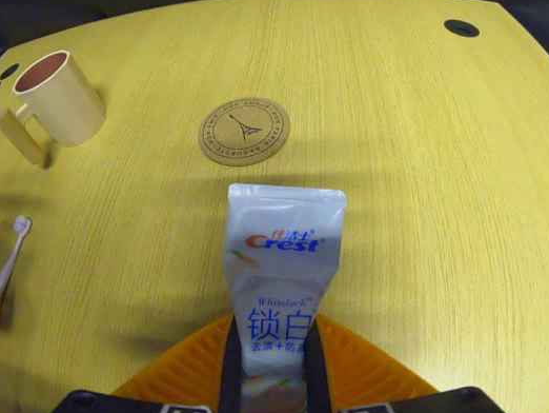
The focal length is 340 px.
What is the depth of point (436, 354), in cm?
17.8
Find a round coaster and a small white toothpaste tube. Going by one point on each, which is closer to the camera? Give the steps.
Round coaster: pixel (242, 134), depth ~ 31.7 cm
Small white toothpaste tube: pixel (270, 308), depth ~ 11.8 cm
Comparison: 11.8 < 31.7
Closer to the camera: small white toothpaste tube
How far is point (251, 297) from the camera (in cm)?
11.8
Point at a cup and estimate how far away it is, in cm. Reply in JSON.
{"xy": [60, 99], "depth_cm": 29.6}
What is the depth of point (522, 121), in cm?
29.0
